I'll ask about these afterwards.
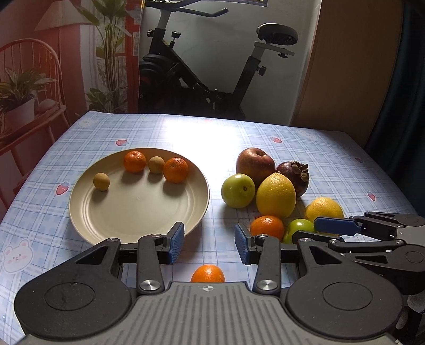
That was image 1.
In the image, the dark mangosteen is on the right.
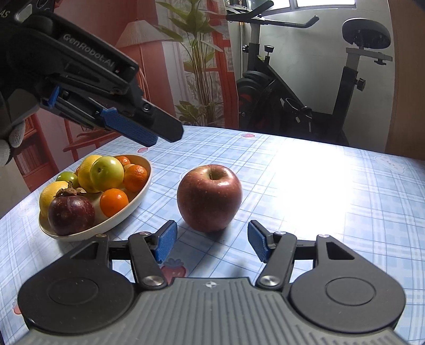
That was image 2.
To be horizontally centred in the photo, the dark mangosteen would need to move right.
